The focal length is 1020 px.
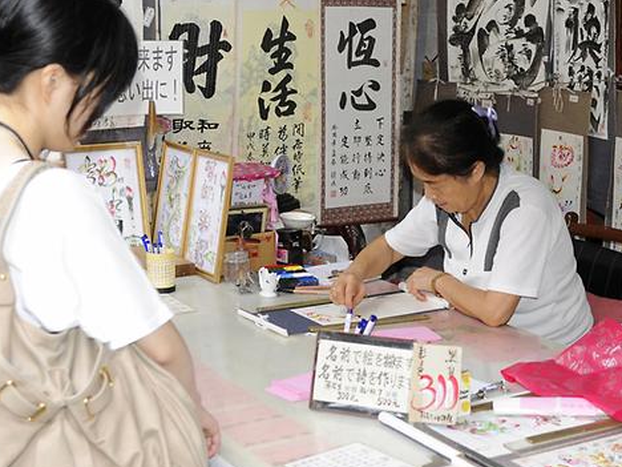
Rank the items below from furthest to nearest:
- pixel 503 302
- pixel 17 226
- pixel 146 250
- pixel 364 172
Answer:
pixel 364 172 → pixel 146 250 → pixel 503 302 → pixel 17 226

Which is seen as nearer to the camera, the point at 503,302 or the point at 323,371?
the point at 323,371

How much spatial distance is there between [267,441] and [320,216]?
2.42 m

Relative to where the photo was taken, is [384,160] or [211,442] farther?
[384,160]

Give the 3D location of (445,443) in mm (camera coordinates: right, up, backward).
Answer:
(240, -372, -1824)

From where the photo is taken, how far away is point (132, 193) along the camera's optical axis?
3.53m

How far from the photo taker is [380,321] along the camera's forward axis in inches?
107

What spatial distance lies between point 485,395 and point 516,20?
2323mm

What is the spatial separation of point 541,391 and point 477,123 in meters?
0.91

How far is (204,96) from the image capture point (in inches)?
153

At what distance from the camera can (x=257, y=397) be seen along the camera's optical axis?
2.18 m

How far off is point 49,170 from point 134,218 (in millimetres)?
2206

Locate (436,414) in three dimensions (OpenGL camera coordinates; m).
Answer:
(0.24, -0.34, -1.93)

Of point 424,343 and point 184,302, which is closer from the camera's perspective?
point 424,343

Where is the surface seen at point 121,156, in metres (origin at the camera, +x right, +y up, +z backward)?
(-0.65, 0.27, -3.53)

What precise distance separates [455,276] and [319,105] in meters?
1.46

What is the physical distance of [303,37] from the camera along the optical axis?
13.4 feet

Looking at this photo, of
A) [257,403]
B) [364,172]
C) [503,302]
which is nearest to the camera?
[257,403]

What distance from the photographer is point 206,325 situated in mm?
2752

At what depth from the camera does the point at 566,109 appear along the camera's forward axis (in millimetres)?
3918

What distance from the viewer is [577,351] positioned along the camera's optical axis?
2129mm

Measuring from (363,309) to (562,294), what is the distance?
1.84 ft

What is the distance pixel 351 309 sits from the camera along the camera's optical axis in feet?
9.09
